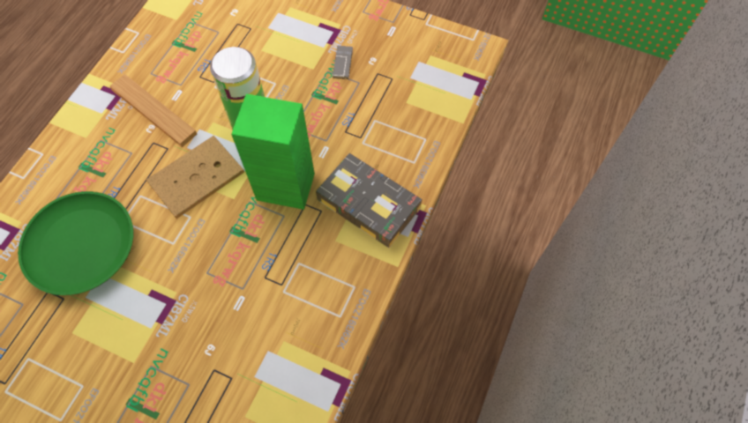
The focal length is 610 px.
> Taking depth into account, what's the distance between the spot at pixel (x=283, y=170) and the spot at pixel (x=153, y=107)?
26.0 cm
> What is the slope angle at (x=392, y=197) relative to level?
0°
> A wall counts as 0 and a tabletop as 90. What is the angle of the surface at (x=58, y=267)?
90°
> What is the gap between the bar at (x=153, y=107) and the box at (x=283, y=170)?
11.0 cm
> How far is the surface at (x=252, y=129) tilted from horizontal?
0°
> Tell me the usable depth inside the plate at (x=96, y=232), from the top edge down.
1.3 cm
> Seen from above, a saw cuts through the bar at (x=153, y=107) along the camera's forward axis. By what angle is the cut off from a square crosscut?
40°
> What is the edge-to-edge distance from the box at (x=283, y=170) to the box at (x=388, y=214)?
1.2 cm
